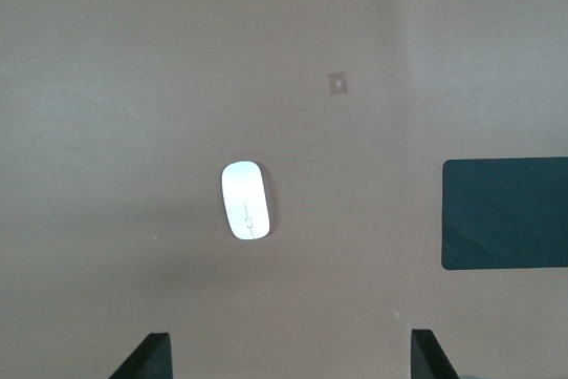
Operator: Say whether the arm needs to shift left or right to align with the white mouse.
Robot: Left
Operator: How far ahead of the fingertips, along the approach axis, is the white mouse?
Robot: 41.8cm
